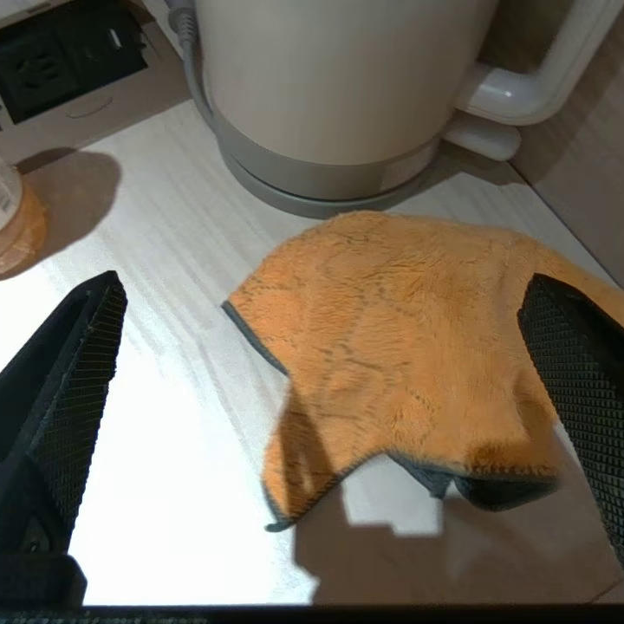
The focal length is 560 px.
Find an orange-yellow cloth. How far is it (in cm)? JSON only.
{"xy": [378, 304], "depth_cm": 23.9}
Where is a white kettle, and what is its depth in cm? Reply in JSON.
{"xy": [343, 79], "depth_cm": 23.3}
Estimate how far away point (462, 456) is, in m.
0.226
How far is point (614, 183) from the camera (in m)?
0.270
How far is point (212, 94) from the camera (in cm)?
29.3
